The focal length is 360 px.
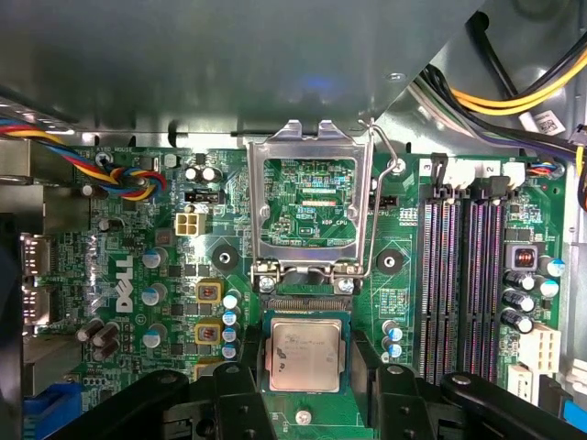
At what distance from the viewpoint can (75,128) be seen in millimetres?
165

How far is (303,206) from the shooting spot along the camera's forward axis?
0.540 ft

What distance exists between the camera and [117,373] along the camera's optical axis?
16.8cm

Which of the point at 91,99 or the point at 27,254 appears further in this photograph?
the point at 27,254

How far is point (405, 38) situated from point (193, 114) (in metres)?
0.09

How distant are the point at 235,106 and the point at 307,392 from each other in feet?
0.40

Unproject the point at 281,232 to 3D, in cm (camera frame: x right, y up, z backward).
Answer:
(-0.5, -0.2, -16.5)

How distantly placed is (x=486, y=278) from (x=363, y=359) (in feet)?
0.25

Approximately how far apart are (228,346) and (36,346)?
8.0 centimetres

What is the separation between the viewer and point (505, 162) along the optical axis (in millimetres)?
163

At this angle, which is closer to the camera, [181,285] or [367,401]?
[367,401]

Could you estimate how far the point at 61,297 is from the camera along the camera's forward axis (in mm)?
167

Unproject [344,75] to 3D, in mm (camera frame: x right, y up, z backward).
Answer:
(14, 40, -96)

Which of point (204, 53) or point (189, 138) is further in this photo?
point (189, 138)

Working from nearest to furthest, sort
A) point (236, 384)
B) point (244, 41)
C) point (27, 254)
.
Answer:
1. point (244, 41)
2. point (236, 384)
3. point (27, 254)

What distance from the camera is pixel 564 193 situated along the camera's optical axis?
0.17 meters

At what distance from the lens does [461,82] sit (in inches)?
6.78

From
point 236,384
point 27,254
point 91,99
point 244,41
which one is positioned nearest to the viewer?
point 244,41

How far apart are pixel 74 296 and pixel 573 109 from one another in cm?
25.2

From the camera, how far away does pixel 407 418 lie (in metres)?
0.08

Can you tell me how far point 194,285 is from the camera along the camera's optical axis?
0.17 metres

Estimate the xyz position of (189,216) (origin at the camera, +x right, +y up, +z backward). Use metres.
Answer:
(-0.043, 0.004, -0.154)

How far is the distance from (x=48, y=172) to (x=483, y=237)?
187 millimetres
